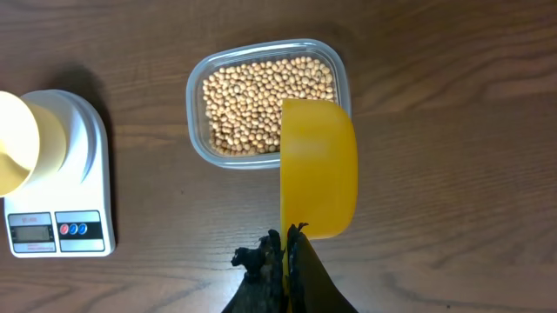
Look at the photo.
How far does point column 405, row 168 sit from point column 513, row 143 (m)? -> Just about 0.115 m.
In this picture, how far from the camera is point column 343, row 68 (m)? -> Roughly 0.265 m.
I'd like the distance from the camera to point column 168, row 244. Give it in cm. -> I'd estimate 36.4 cm.
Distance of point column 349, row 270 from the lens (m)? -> The depth is 0.326 m.
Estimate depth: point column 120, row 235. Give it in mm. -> It's roughly 375 mm from the lens.
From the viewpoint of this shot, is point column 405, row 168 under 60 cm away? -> Yes.
